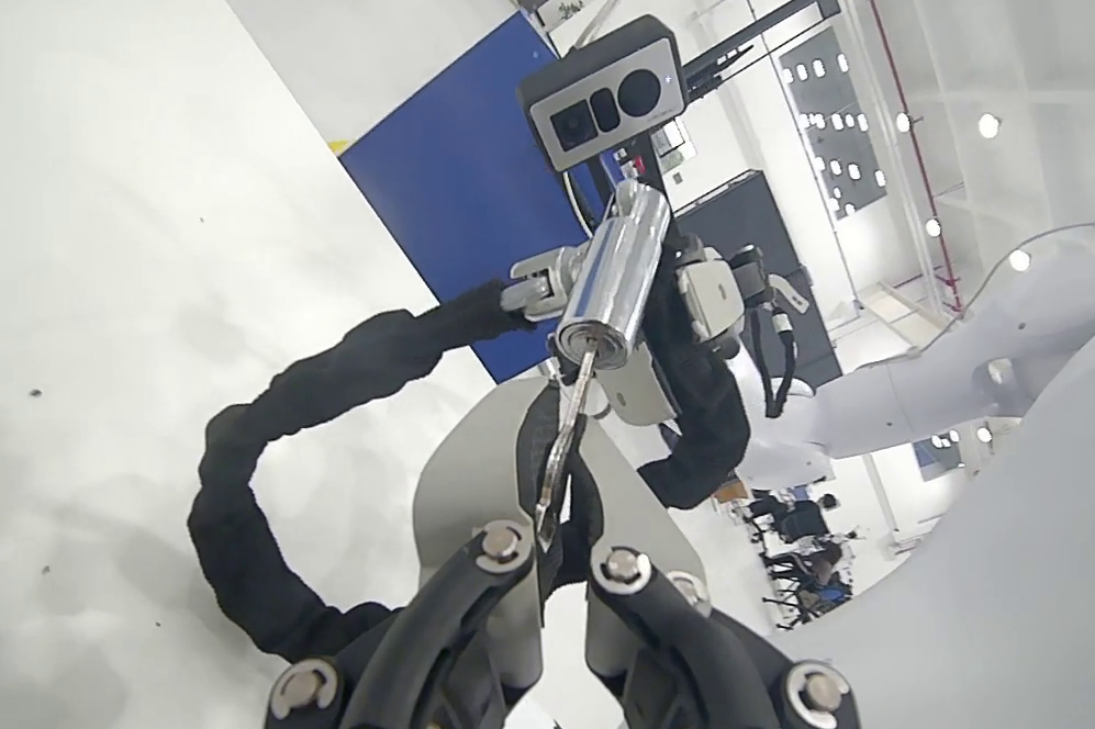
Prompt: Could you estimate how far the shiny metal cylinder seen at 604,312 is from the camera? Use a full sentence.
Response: From the viewpoint of this photo, the shiny metal cylinder seen at 604,312 is 0.125 m away.

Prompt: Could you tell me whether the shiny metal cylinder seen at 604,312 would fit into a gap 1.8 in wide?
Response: Yes.

